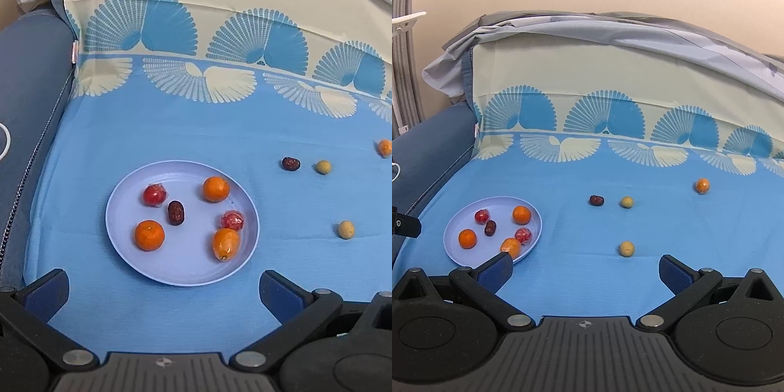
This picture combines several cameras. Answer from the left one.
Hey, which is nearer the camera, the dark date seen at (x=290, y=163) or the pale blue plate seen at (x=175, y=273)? the pale blue plate
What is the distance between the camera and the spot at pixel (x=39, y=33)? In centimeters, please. approx. 46.5 cm
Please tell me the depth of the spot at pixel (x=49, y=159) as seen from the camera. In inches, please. approx. 16.1 in
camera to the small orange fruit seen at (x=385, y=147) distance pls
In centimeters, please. approx. 55.5 cm
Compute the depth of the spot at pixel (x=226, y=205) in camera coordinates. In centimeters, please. approx. 41.6 cm
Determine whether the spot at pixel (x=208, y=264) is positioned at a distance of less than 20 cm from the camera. no
